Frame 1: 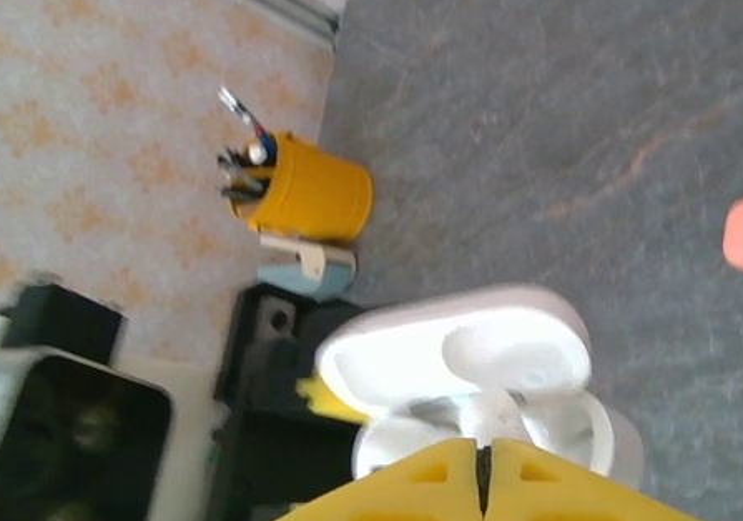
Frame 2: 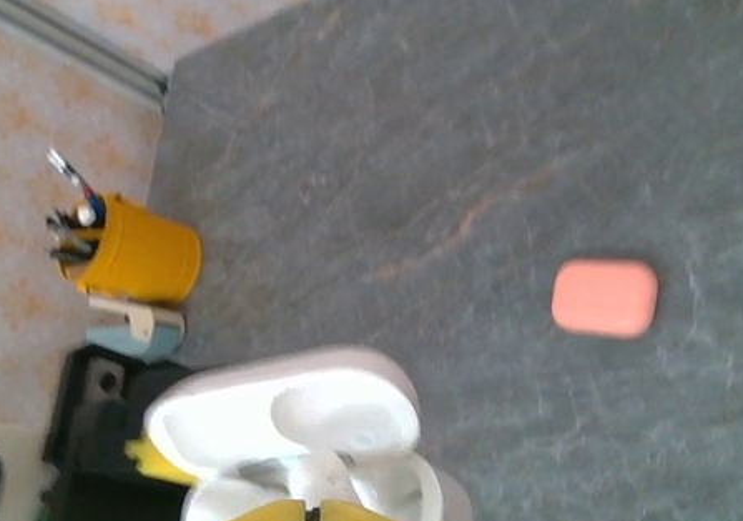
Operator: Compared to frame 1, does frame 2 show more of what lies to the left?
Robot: no
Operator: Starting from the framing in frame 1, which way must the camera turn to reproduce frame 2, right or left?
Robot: right
